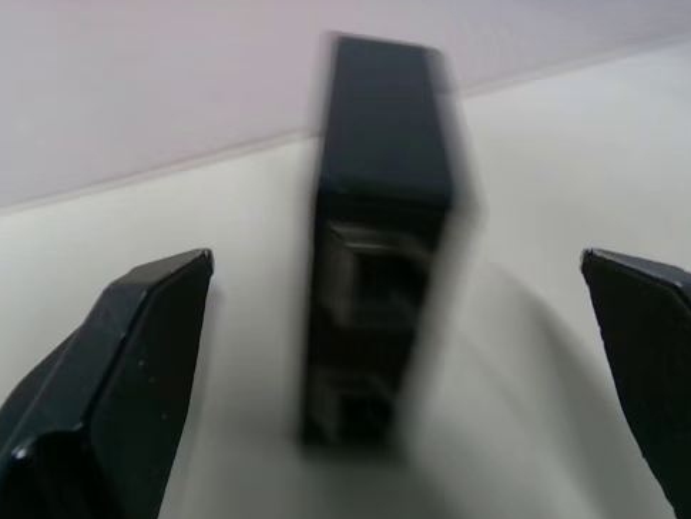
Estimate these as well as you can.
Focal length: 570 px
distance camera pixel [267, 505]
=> 8.9 centimetres
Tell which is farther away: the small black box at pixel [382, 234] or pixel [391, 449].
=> pixel [391, 449]
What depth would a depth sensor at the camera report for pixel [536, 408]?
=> 10.3 centimetres
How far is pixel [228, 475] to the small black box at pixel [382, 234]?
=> 5.0 centimetres
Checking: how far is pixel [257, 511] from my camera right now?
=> 8.8 centimetres
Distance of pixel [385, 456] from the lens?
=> 9.6 centimetres
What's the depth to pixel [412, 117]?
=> 8.1 centimetres
